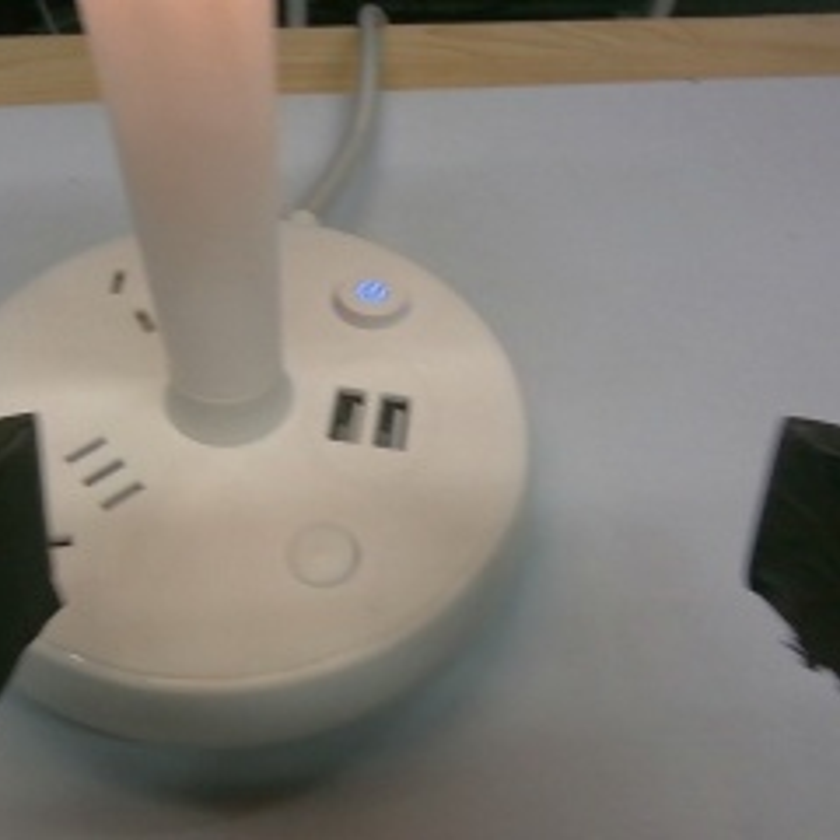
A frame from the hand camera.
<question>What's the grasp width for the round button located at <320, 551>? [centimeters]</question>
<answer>The physical width of the round button located at <320, 551> comes out to 1cm.</answer>
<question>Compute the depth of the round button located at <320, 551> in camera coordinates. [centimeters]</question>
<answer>Seen from the camera, the round button located at <320, 551> lies at a depth of 12cm.</answer>
